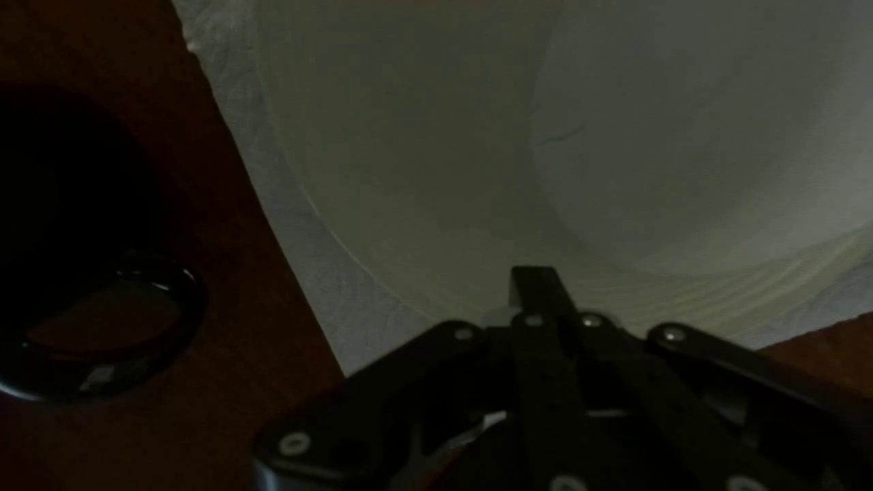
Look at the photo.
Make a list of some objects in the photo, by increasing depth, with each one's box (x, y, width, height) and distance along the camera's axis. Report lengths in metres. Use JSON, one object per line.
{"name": "black mug", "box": [0, 85, 205, 316], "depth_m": 0.167}
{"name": "white bowl", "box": [255, 0, 618, 336], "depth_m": 0.182}
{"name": "white paper towel", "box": [174, 0, 699, 373], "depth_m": 0.210}

